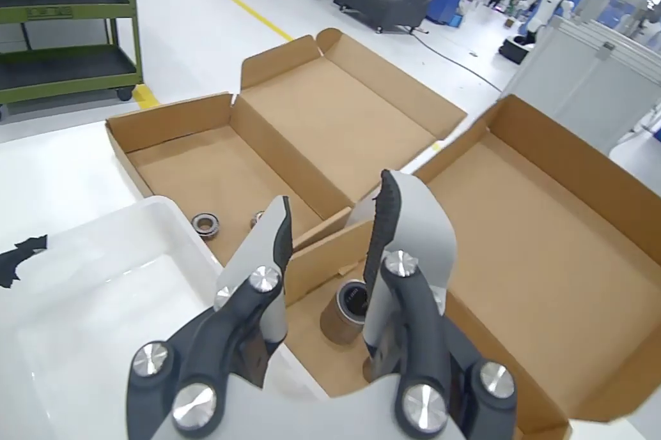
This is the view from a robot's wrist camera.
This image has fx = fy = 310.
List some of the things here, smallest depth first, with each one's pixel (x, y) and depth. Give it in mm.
1. metal cylinder: [342, 320]; 322 mm
2. metal cylinder: [206, 225]; 425 mm
3. open cardboard box: [316, 122]; 517 mm

